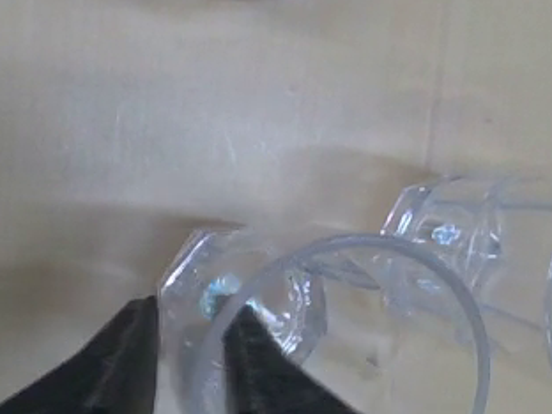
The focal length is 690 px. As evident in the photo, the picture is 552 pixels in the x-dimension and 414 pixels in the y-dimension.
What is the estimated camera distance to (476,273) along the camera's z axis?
0.247 metres

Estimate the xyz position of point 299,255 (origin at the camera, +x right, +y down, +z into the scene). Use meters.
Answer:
(0.007, 0.015, 0.209)

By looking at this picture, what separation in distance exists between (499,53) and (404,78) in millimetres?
42

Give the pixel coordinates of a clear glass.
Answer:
(352, 291)

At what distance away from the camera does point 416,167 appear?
229 millimetres

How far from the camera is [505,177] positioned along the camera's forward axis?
0.819ft

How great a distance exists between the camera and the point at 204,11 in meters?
0.188

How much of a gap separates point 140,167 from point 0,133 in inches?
1.45

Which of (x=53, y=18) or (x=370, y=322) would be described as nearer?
(x=53, y=18)

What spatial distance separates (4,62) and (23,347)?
7.1 centimetres

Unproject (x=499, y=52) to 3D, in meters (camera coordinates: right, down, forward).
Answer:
(0.075, -0.052, 0.242)

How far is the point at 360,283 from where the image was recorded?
22.2 centimetres

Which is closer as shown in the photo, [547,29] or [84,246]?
[84,246]

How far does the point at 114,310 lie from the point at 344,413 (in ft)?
0.358

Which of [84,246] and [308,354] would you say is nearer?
[84,246]

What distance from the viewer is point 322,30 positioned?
207 mm

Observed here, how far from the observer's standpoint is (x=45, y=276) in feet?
0.565

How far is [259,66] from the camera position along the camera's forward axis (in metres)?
0.197
